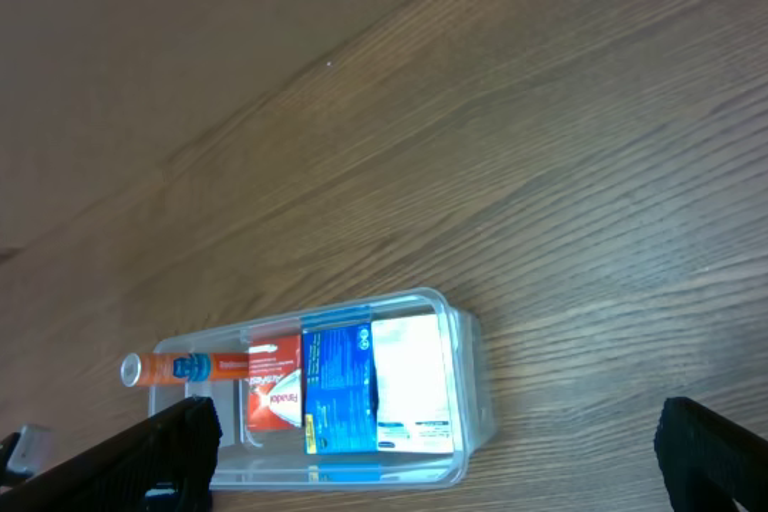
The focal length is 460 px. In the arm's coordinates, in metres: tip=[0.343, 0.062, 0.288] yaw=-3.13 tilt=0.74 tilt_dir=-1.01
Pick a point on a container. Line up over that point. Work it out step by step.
Container: at (269, 471)
Going straight down, the gripper lands at: (596, 363)
Gap right in the image ~ -0.273 m
Gap up in the image ~ -0.099 m
Image right, in the arm's axes = (cos(yaw), sin(yaw)) = (cos(-3.13), sin(-3.13)) = (-1.000, -0.012)
Image up, in the arm's axes = (-sin(yaw), cos(yaw)) = (0.012, -1.000)
Move = gap right * image right + gap up * image up = -0.273 * (-1.000, -0.012) + (-0.099) * (0.012, -1.000) = (0.272, 0.102) m
New position = tip + move = (0.343, 0.062) + (0.272, 0.102) = (0.615, 0.164) m
Distance to move = sqrt(0.272**2 + 0.102**2) = 0.290 m
Lined up to begin with (within 0.02 m)? 0.290 >= 0.02, so no
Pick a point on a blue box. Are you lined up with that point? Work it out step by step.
Blue box: at (336, 347)
Going straight down, the gripper lands at: (596, 363)
Gap right in the image ~ -0.225 m
Gap up in the image ~ 0.010 m
Image right, in the arm's axes = (cos(yaw), sin(yaw)) = (cos(-3.13), sin(-3.13)) = (-1.000, -0.012)
Image up, in the arm's axes = (-sin(yaw), cos(yaw)) = (0.012, -1.000)
Move = gap right * image right + gap up * image up = -0.225 * (-1.000, -0.012) + 0.010 * (0.012, -1.000) = (0.225, -0.007) m
New position = tip + move = (0.343, 0.062) + (0.225, -0.007) = (0.568, 0.055) m
Distance to move = sqrt(0.225**2 + (-0.007)**2) = 0.225 m
Lined up (within 0.02 m)? 0.225 >= 0.02, so no
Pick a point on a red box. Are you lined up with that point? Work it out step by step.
Red box: at (275, 353)
Going straight down, the gripper lands at: (596, 363)
Gap right in the image ~ -0.303 m
Gap up in the image ~ 0.004 m
Image right, in the arm's axes = (cos(yaw), sin(yaw)) = (cos(-3.13), sin(-3.13)) = (-1.000, -0.012)
Image up, in the arm's axes = (-sin(yaw), cos(yaw)) = (0.012, -1.000)
Move = gap right * image right + gap up * image up = -0.303 * (-1.000, -0.012) + 0.004 * (0.012, -1.000) = (0.303, 0.000) m
New position = tip + move = (0.343, 0.062) + (0.303, 0.000) = (0.646, 0.062) m
Distance to move = sqrt(0.303**2 + 0.000**2) = 0.303 m
Lined up (within 0.02 m)? 0.303 >= 0.02, so no
